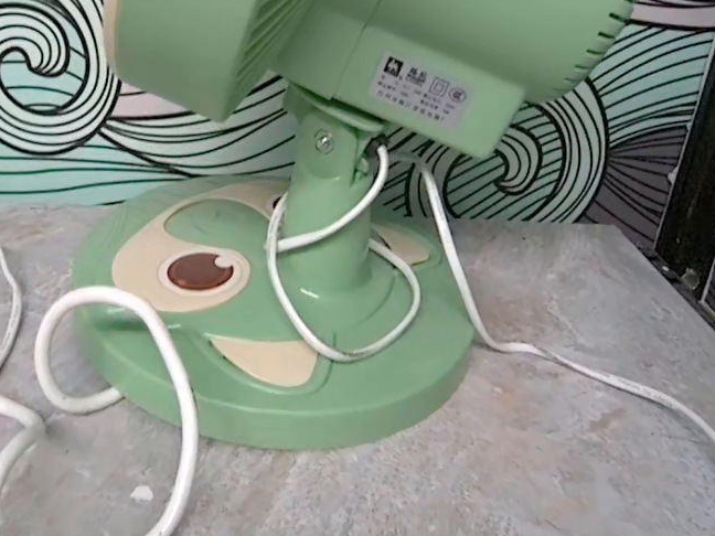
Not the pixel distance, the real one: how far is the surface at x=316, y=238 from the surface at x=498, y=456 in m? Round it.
approx 0.13 metres
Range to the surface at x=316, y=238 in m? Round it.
Its depth is about 0.37 metres.
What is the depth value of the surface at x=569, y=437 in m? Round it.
Roughly 0.38 metres from the viewpoint.
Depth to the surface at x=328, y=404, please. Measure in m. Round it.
0.34 metres, roughly.
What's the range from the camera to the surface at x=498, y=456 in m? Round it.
That's 0.36 metres.
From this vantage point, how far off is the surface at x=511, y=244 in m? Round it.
Roughly 0.56 metres from the viewpoint.
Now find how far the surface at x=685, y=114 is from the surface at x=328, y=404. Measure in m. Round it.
Looks like 0.38 metres.
